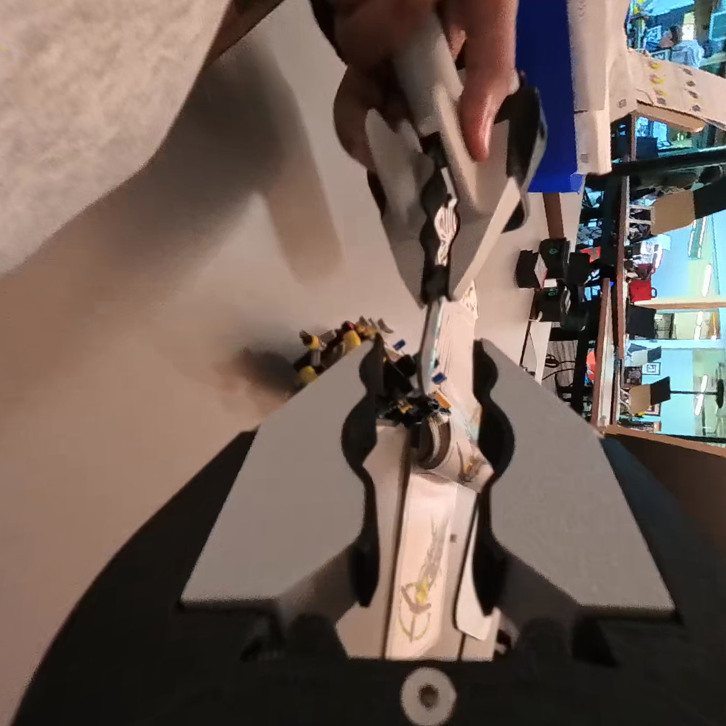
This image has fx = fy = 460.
Question: Report the depth value at point (570, 208). (in cm) Roughly is fine. Return JSON.
Answer: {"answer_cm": 104}

Question: Report the depth value at point (450, 25). (in cm) Roughly is fine. Return JSON.
Answer: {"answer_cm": 20}

Question: So how far away from us is point (176, 233) in this picture in cm? Roughly is fine. Return JSON.
Answer: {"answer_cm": 22}

Question: Which has the lower depth value, point (393, 394) or point (501, 166)? Return JSON.
Answer: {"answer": "point (501, 166)"}

